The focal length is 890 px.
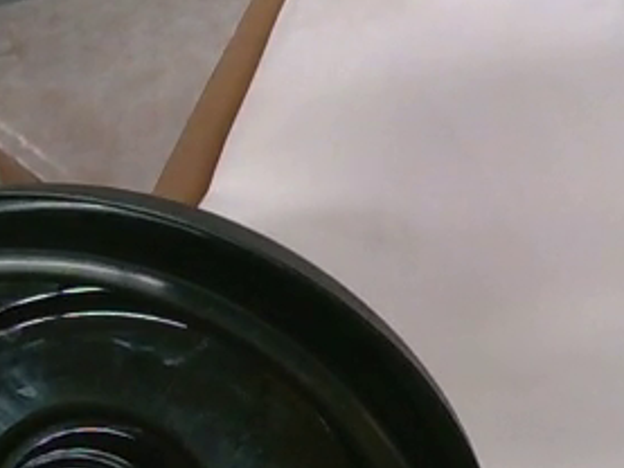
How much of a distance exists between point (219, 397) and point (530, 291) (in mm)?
173

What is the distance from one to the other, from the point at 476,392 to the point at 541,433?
0.024 m

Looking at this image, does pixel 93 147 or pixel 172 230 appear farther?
pixel 93 147

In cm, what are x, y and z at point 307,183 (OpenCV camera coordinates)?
(-0.1, -1.8, 31.8)

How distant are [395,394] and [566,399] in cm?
15.8

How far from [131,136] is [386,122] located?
18.0 centimetres

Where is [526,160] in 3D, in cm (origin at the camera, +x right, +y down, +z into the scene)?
(6.9, -2.4, 27.9)

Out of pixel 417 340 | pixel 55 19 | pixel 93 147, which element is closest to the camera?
pixel 417 340

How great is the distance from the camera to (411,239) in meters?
0.284

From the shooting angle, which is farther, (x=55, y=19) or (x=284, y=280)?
(x=55, y=19)

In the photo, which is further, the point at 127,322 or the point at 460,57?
the point at 460,57

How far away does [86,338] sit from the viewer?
0.311 ft

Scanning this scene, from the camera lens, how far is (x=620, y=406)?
0.712 feet

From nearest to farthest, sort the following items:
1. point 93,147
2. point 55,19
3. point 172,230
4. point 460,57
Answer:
point 172,230 < point 460,57 < point 93,147 < point 55,19

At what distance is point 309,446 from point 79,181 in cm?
38.3

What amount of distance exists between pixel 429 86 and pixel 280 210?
0.226 ft

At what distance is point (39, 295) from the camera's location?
0.305ft

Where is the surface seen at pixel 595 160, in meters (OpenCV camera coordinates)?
(0.088, -0.023, 0.266)

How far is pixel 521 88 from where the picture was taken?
0.297m

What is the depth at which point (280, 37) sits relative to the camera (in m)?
0.364

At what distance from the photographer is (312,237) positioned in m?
0.304

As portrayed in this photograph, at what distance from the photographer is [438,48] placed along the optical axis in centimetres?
32.5

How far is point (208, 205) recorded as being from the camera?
335 millimetres
